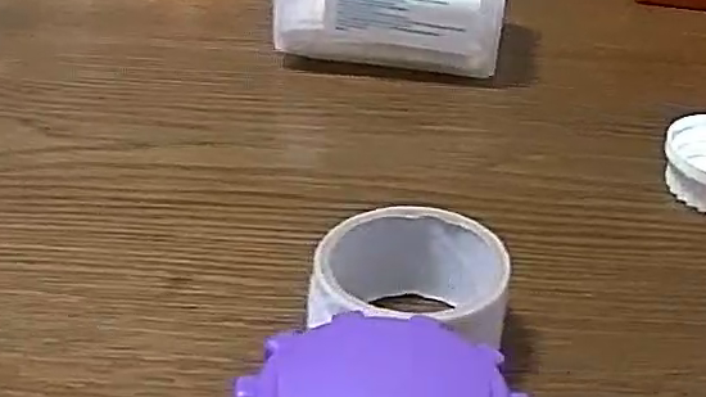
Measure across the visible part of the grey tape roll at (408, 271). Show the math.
True size ≈ 4.4 cm
Opposite edges: (313, 260), (510, 284)
Size in the image = sqrt((510 - 313)^2 + (284 - 260)^2) = 198 px
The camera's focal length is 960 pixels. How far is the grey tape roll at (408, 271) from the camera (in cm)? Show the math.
Distance = focal length * true size / size in the image = 960 * 4.4 / 198 = 21.3 cm
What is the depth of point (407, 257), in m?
0.229
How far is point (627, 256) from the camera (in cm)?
26.2
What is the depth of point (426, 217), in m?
0.227
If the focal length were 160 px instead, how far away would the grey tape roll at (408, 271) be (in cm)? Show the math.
Distance = focal length * true size / size in the image = 160 * 4.4 / 198 = 3.6 cm
